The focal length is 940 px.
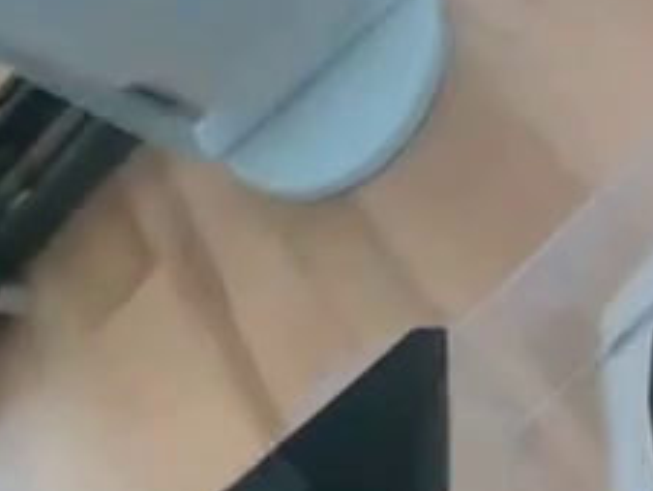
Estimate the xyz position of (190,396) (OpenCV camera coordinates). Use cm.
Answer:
(-4.8, 5.4, 35.1)

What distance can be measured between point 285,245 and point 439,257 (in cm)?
6.5

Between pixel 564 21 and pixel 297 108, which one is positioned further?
pixel 297 108

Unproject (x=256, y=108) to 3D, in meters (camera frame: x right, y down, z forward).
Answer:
(-0.023, -0.048, 0.336)

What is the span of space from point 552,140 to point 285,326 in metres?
0.113

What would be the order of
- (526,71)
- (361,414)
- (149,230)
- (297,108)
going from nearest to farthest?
(361,414)
(526,71)
(297,108)
(149,230)

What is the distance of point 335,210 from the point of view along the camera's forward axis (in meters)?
0.334

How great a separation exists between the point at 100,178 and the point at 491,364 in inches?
8.11

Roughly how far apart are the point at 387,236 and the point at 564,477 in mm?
101

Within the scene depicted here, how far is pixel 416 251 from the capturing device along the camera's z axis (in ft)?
1.014

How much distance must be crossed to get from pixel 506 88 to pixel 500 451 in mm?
117

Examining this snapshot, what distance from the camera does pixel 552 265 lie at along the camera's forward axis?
278mm

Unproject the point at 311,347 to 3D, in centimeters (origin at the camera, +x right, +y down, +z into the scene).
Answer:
(-0.4, 3.4, 32.4)

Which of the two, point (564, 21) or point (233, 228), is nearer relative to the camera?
point (564, 21)

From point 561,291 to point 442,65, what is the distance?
0.306ft

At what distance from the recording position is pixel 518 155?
296 mm

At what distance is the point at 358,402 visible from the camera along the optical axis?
0.274 ft

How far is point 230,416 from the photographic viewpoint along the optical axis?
336 mm

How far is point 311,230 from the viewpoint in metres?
0.338

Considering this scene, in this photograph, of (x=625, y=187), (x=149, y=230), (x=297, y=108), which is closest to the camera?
(x=625, y=187)

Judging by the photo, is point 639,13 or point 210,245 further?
point 210,245

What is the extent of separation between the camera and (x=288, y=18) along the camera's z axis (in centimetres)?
29.7

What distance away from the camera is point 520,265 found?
28.5 centimetres
